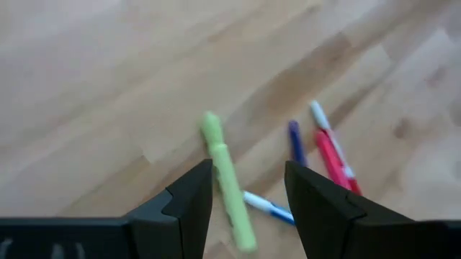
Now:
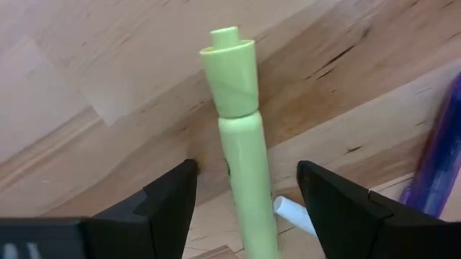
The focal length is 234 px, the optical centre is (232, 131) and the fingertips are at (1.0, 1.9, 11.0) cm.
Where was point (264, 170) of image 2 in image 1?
[234, 175]
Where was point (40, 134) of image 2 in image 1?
[114, 172]
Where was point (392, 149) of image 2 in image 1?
[279, 160]
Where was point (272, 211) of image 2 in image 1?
[243, 200]
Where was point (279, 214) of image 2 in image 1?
[246, 200]
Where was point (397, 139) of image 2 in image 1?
[278, 153]
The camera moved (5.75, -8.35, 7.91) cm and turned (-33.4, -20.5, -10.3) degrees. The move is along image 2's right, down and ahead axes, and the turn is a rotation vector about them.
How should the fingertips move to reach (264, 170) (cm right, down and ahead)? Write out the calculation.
Match in image 1: (234, 175)
Lens distortion: small
Without the rotation = (234, 175) rotated by (33.4, 20.5, 10.3) degrees = (332, 38)
Parallax in y = 38 - 170 = -132 px
Pixels from centre = 38 - 131 = -93 px
Depth = (focal length * move down - pixels from centre * move ahead) / parallax = (234 * (-8.35) - (-93) * 7.91) / (-132) = (-1953.9 - (-735.63)) / (-132) = -1218.27 / (-132) = 9.2 cm
Right of the camera = (x - centre x) * depth / focal length = (264 - 232) * 9.2 / 234 = 1.3 cm
Down from the camera = (y - centre y) * depth / focal length = (170 - 131) * 9.2 / 234 = 1.5 cm
From the fingertips = (right, down, depth) - fingertips = (1.3, 1.5, 9.2) - (1.0, 1.9, 11.0) = (0.3, -0.4, -1.8) cm
Between the fingers? yes
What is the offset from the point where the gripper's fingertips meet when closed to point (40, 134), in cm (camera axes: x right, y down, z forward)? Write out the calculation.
Match in image 1: (114, 172)
Lens distortion: small
Without the rotation = (114, 172) rotated by (33.4, 20.5, 10.3) degrees = (209, 17)
Parallax in x = 209 - 40 = 169 px
Pixels from centre = 209 - 232 = -23 px
Depth = (focal length * move right - pixels from centre * move ahead) / parallax = (234 * 5.75 - (-23) * 7.91) / 169 = (1345.5 - (-181.93)) / 169 = 1527.43 / 169 = 9.0 cm
Right of the camera = (x - centre x) * depth / focal length = (40 - 232) * 9.0 / 234 = -7.4 cm
Down from the camera = (y - centre y) * depth / focal length = (134 - 131) * 9.0 / 234 = 0.1 cm
From the fingertips = (right, down, depth) - fingertips = (-7.4, 0.1, 9.0) - (1.0, 1.9, 11.0) = (-8.4, -1.8, -2.0) cm
Between the fingers? no
